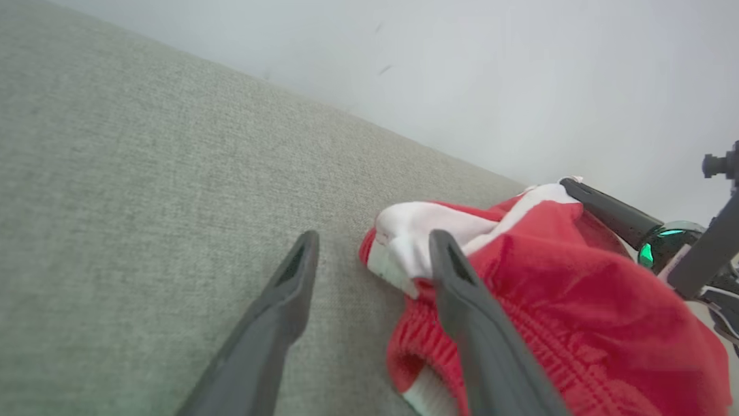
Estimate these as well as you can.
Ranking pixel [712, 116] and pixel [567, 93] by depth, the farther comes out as pixel [712, 116].
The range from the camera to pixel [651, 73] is 19.0 inches.
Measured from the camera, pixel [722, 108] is 22.7 inches away.
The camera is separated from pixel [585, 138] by 22.2 inches.
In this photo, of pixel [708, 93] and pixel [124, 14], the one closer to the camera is pixel [124, 14].
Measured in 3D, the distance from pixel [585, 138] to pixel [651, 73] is 5.0 inches.
